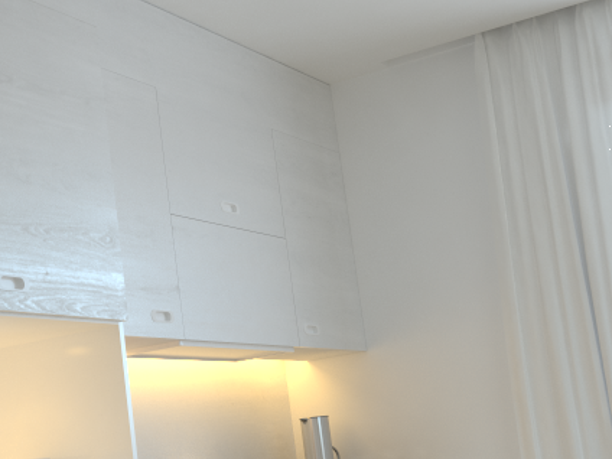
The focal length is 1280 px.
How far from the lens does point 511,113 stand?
16.8 ft

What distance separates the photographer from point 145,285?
12.9ft

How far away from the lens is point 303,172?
5136mm

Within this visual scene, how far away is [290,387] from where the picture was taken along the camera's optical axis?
5.47 meters

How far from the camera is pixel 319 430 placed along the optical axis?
5.15 m

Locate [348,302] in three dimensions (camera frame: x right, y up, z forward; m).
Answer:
(0.17, -0.30, 5.26)

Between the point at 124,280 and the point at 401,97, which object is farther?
the point at 401,97

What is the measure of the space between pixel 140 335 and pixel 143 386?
69 cm

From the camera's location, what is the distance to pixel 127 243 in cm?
391

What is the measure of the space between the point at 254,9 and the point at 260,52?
47cm

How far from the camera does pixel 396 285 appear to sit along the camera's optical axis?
530 centimetres

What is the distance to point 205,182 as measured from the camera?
442 cm

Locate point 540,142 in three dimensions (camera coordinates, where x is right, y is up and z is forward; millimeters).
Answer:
(888, 331, 5013)

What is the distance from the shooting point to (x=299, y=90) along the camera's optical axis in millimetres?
5254

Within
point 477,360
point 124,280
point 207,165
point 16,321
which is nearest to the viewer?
point 16,321

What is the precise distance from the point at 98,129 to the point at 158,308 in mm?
703

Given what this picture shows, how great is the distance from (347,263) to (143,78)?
1.48 meters

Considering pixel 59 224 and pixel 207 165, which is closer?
pixel 59 224

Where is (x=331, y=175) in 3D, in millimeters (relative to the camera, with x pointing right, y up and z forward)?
(101, 224, 5365)

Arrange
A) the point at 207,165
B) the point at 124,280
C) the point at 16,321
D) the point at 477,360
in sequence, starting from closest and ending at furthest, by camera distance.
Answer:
the point at 16,321 → the point at 124,280 → the point at 207,165 → the point at 477,360

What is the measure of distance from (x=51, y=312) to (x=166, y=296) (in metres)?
0.89

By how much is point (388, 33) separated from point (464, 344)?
4.11 ft

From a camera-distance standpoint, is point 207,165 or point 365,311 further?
point 365,311
